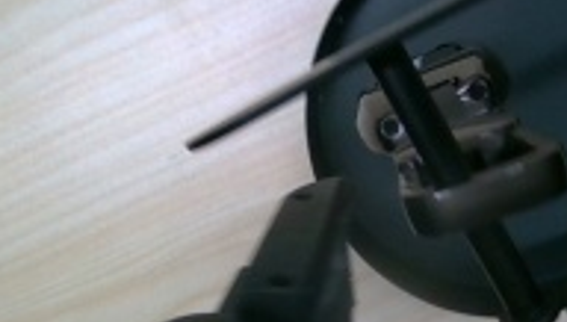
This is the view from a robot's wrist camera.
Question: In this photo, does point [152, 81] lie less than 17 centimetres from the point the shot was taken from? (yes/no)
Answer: no

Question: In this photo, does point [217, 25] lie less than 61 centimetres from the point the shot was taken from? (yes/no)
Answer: yes

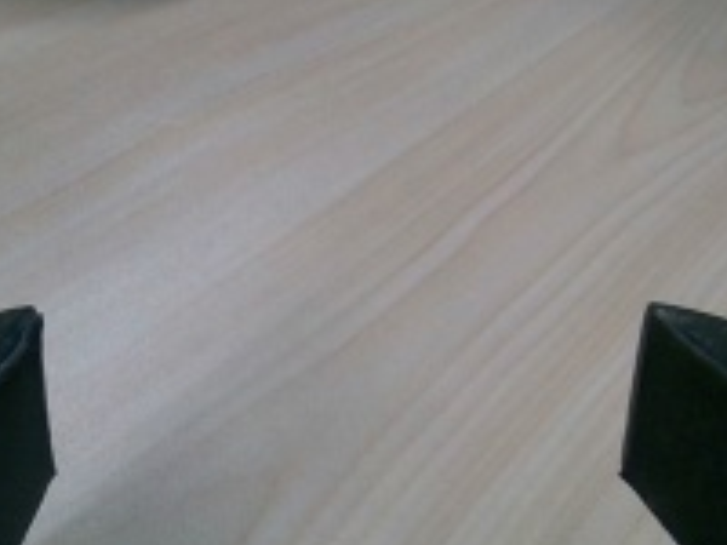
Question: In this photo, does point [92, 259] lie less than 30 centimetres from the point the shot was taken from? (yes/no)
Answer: yes

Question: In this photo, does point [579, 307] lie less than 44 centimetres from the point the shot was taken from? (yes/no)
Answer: yes

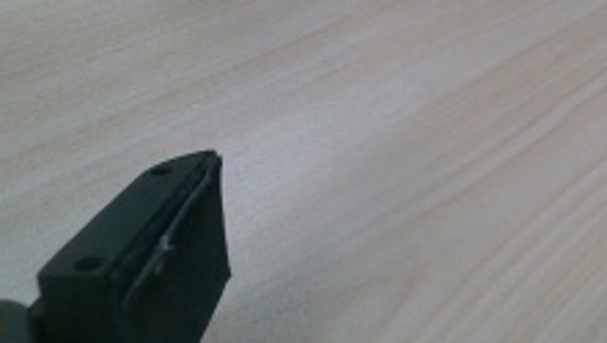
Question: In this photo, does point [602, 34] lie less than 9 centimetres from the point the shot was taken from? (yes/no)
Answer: no

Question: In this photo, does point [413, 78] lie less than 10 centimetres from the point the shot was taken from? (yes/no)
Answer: no

